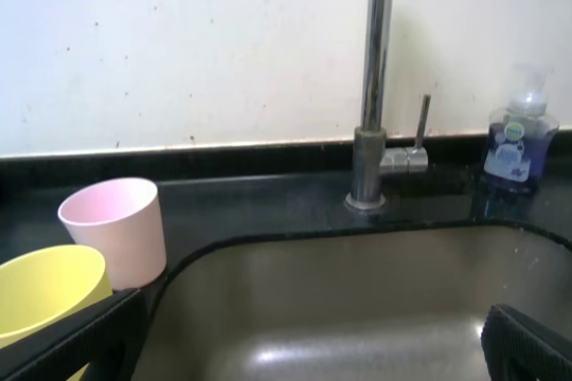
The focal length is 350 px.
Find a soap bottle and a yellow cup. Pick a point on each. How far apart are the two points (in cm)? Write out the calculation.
Soap bottle: pixel (522, 127), depth ≈ 44.7 cm
Yellow cup: pixel (49, 282), depth ≈ 23.7 cm
Offset in the image plane ≈ 47.5 cm
Depth offset = 44.7 − 23.7 = 21.0 cm
Distance = √(offset in the image plane² + depth offset²) = √(47.5² + 21.0²) = 51.9 cm
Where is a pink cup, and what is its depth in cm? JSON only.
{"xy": [112, 229], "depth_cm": 27.5}
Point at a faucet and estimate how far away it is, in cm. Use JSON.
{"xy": [376, 162], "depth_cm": 41.4}
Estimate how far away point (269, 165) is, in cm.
50.4
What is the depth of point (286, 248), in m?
0.402
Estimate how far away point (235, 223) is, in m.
0.413
